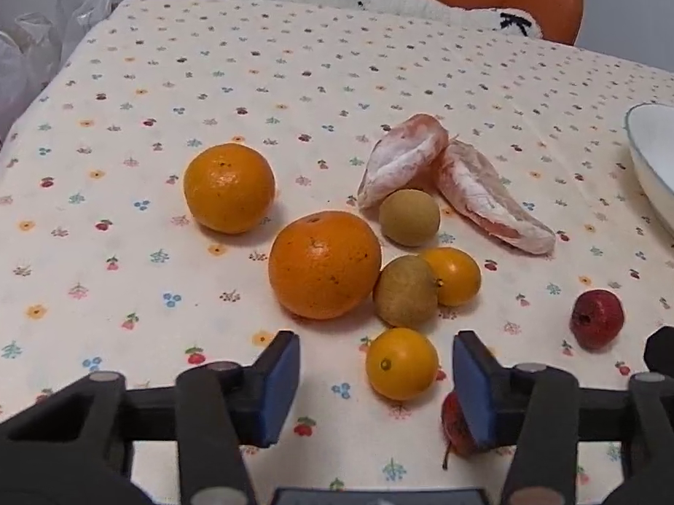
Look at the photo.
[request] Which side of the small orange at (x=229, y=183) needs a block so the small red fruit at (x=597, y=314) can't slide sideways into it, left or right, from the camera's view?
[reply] Right.
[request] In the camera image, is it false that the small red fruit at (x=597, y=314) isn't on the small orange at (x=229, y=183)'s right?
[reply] Yes.
